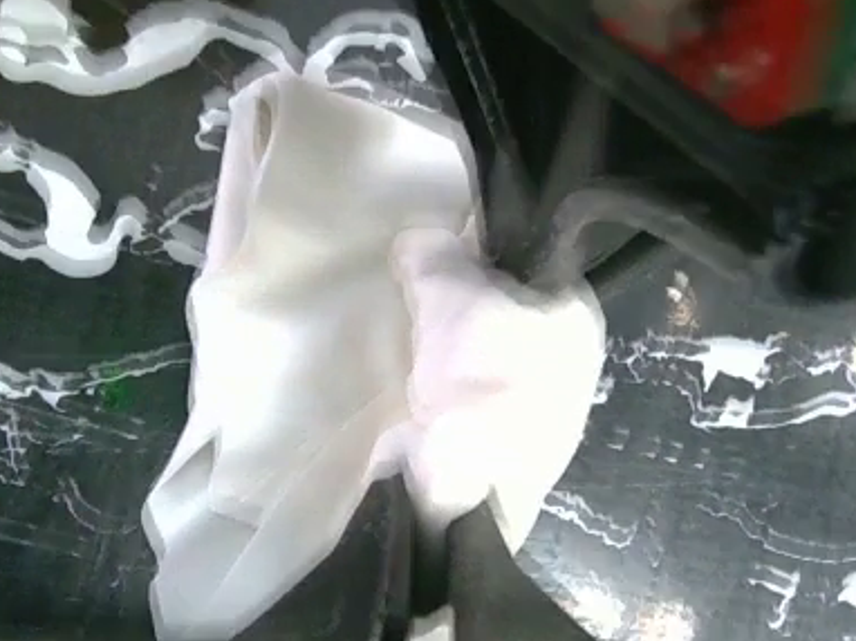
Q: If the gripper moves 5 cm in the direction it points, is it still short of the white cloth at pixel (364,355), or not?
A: nope
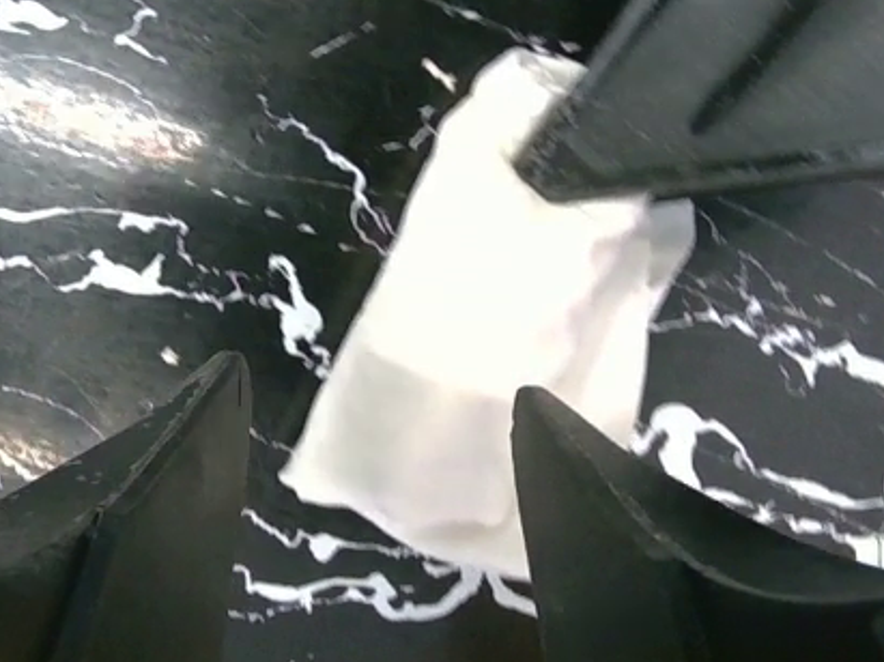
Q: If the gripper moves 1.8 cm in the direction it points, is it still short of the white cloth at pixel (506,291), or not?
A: yep
